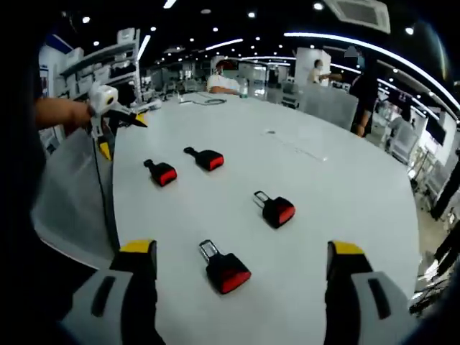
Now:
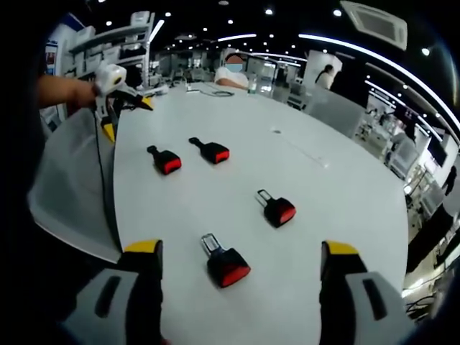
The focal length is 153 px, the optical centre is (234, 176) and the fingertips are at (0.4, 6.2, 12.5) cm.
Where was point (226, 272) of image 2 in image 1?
[225, 278]
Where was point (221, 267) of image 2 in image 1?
[220, 272]
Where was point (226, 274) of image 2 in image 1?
[226, 280]
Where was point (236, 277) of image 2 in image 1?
[236, 283]
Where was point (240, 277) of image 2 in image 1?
[240, 282]
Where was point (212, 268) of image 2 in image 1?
[211, 274]
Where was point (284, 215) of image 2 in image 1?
[283, 215]
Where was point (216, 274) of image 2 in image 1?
[216, 280]
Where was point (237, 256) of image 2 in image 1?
[236, 262]
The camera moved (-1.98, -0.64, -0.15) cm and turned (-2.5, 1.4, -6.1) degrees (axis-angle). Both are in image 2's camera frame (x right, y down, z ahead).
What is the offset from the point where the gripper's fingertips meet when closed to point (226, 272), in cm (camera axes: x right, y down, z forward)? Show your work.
Same point in image 1: (225, 278)
Lens distortion: too large to triangulate
Estimated depth ≈ 17.3 cm
Right of the camera ≈ -1.2 cm
Down from the camera ≈ 12.7 cm
From the fingertips = (right, down, depth) − fingertips = (-1.2, 12.7, 17.3) − (0.4, 6.2, 12.5) = (-1.6, 6.5, 4.8) cm
Between the fingers? no
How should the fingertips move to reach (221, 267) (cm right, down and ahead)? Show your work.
Same point in image 1: (220, 272)
Lens distortion: too large to triangulate
Estimated depth ≈ 18.0 cm
Right of the camera ≈ -1.8 cm
Down from the camera ≈ 12.3 cm
From the fingertips = (right, down, depth) − fingertips = (-1.8, 12.3, 18.0) − (0.4, 6.2, 12.5) = (-2.2, 6.1, 5.5) cm
Between the fingers? no
